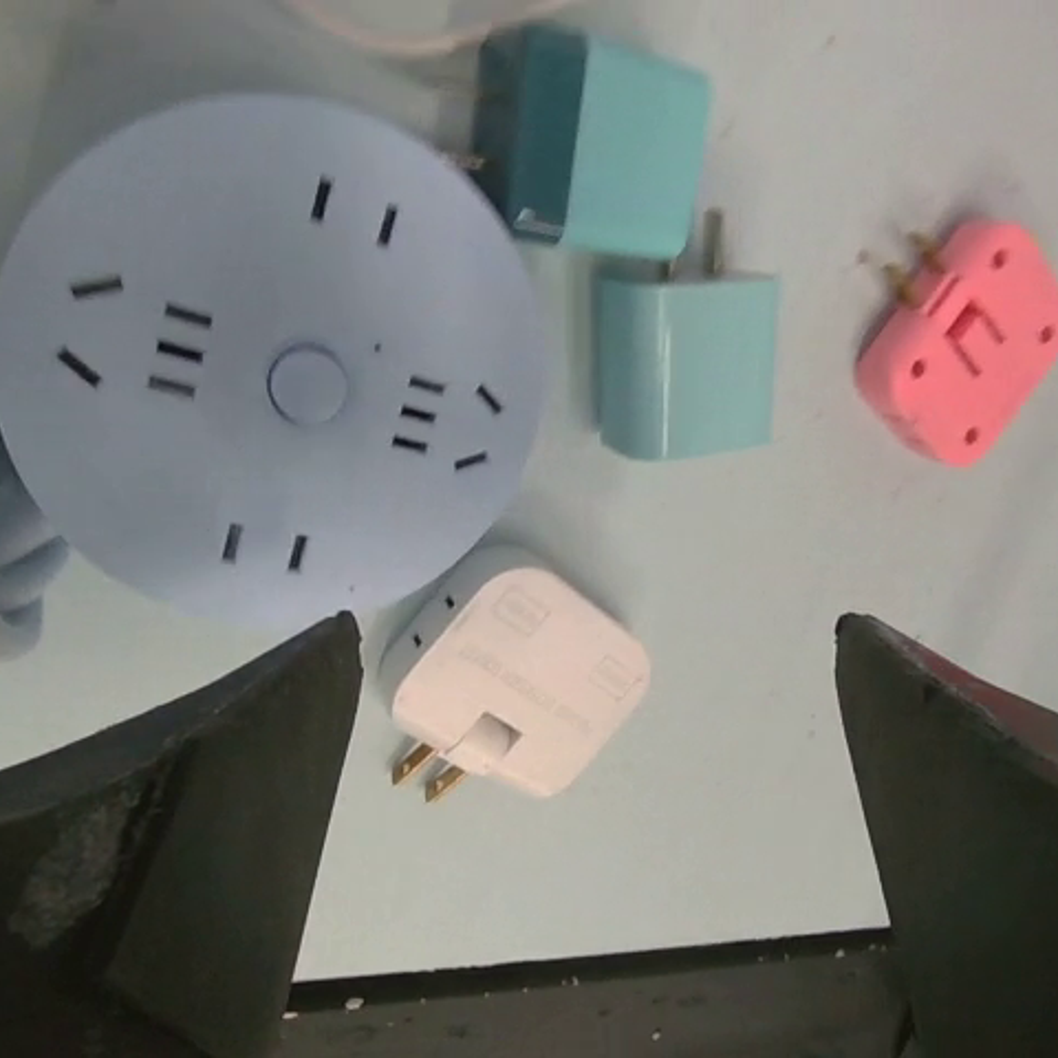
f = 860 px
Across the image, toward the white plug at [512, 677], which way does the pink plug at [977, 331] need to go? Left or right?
left
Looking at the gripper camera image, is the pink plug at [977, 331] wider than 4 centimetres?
yep
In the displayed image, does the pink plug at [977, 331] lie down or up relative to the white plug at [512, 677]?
up
